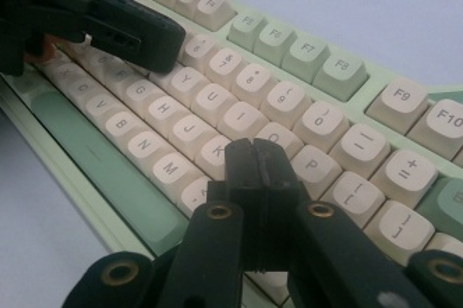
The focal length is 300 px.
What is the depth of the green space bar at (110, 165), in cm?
12.4
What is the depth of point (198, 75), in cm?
14.9
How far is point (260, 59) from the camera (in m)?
0.15
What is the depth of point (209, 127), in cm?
13.6
